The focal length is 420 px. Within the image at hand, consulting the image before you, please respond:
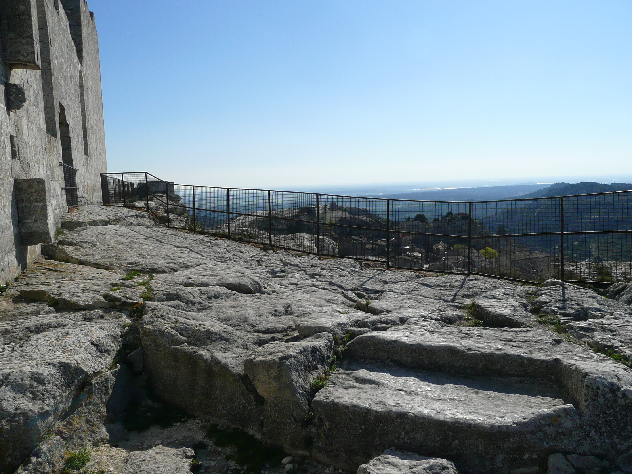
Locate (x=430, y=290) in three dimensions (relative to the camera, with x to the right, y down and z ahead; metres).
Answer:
(1.87, 0.87, 6.79)

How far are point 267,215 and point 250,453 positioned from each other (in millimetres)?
7999

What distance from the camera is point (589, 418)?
10.6 ft

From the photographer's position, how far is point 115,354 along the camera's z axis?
445cm

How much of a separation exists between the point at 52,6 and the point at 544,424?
13512mm

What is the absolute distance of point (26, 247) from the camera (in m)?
6.71

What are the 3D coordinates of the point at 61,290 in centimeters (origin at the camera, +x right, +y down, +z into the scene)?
(-334, 70, 565)

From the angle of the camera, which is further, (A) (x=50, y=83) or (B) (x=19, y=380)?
(A) (x=50, y=83)

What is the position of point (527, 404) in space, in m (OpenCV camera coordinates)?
(1.79, 1.42, 3.49)

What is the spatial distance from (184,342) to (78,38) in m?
14.8

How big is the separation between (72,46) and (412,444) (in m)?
15.4

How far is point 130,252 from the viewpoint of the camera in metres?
8.23

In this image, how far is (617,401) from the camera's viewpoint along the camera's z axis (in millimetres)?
3251

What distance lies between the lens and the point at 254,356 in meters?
4.09

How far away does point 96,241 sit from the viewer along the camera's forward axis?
850 cm

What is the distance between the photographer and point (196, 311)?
5.40 metres

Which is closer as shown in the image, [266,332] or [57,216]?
[266,332]

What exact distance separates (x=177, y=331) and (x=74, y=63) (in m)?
12.9

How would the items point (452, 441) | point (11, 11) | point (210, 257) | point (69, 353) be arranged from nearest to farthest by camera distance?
point (452, 441) < point (69, 353) < point (11, 11) < point (210, 257)

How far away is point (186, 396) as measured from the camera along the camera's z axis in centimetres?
442

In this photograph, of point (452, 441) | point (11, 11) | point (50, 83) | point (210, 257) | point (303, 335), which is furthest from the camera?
point (50, 83)

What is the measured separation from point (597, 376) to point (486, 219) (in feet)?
18.2

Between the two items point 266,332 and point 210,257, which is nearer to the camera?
point 266,332
